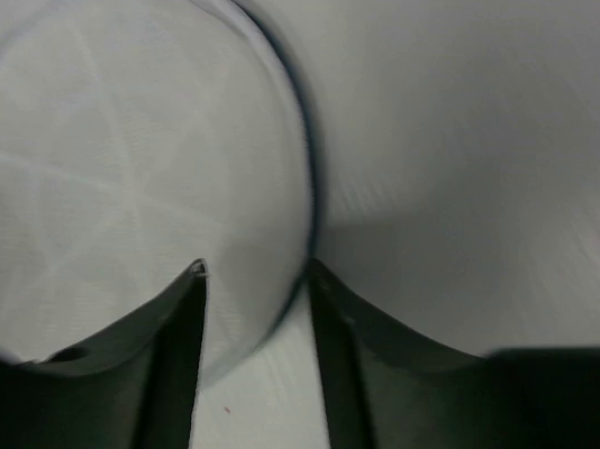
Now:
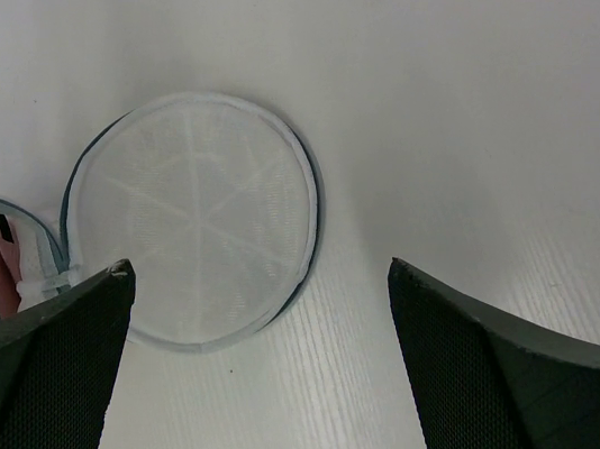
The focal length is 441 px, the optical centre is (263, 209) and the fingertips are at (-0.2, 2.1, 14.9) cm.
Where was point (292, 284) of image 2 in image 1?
[287, 277]
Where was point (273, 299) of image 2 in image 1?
[264, 303]
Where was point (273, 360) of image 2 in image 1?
[280, 391]
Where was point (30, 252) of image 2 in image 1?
out of view
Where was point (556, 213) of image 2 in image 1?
out of view
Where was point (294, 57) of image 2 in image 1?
out of view
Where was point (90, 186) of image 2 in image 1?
out of view
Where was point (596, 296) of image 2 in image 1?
out of view
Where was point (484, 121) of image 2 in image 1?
out of view
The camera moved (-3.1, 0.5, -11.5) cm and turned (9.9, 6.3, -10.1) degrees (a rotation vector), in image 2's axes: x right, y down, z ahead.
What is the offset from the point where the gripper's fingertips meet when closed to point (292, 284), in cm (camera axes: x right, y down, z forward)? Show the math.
Same point in image 1: (287, 277)
Lens distortion: small
With the camera's turn undone = (287, 277) rotated by (-9.9, -6.3, 10.1) degrees = (219, 357)
Disparity in x = 219 − 292 = -73 px
Pixels from centre = 219 − 263 = -44 px
Depth = (focal length × move right − pixels from centre × move ahead) / disparity = (441 × (-3.1) − (-44) × (-11.5)) / (-73) = (-1367.1 − 506) / (-73) = -1873.1 / (-73) = 25.7 cm
Right of the camera = (x − centre x) × depth / focal length = (292 − 263) × 25.7 / 441 = 1.7 cm
Down from the camera = (y − centre y) × depth / focal length = (284 − 209) × 25.7 / 441 = 4.4 cm
From the fingertips = (right, down, depth) − fingertips = (1.7, 4.4, 25.7) − (-0.2, 2.1, 14.9) = (1.9, 2.3, 10.8) cm
Between the fingers? no
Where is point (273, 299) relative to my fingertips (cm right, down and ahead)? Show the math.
Same point in image 1: (264, 303)
Lens distortion: small
With the camera's turn undone = (264, 303) rotated by (-9.9, -6.3, 10.1) degrees = (190, 382)
Disparity in x = 190 − 273 = -83 px
Pixels from centre = 190 − 263 = -73 px
Depth = (focal length × move right − pixels from centre × move ahead) / disparity = (441 × (-3.1) − (-73) × (-11.5)) / (-83) = (-1367.1 − 839.5) / (-83) = -2206.6 / (-83) = 26.6 cm
Right of the camera = (x − centre x) × depth / focal length = (273 − 263) × 26.6 / 441 = 0.6 cm
Down from the camera = (y − centre y) × depth / focal length = (299 − 209) × 26.6 / 441 = 5.4 cm
From the fingertips = (right, down, depth) − fingertips = (0.6, 5.4, 26.6) − (-0.2, 2.1, 14.9) = (0.8, 3.3, 11.7) cm
Between the fingers? no
